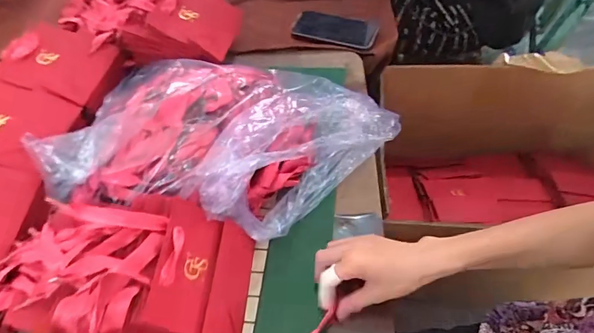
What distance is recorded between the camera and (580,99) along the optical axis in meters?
0.892

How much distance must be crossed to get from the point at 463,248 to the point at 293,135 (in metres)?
0.265

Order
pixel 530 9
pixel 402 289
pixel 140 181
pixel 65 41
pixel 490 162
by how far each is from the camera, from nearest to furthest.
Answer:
pixel 402 289
pixel 140 181
pixel 65 41
pixel 530 9
pixel 490 162

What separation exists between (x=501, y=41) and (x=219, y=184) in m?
0.811

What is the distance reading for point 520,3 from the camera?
83.3 centimetres

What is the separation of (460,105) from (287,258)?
58.4 centimetres

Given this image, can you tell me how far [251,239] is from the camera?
50.8 centimetres

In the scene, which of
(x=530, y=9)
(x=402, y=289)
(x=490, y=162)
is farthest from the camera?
(x=490, y=162)

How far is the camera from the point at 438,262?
1.400ft

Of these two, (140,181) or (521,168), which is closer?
(140,181)

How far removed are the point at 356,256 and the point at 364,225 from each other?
10.9 cm

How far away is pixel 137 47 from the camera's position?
2.286 ft

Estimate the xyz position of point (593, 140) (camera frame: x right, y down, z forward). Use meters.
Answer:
(0.669, -0.059, 0.894)

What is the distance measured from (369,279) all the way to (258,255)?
15.7 cm

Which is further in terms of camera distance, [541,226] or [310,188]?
[310,188]

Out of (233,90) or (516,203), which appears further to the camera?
(516,203)

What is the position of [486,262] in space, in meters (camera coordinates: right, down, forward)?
(0.208, 0.105, 0.434)

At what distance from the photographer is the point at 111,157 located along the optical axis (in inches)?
21.19

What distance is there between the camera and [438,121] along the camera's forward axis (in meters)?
0.926

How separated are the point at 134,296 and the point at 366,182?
0.342 m

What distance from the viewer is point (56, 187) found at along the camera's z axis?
526mm

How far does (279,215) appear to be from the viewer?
0.534 m

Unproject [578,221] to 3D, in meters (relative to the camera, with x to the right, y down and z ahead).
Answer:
(0.309, 0.060, 0.436)
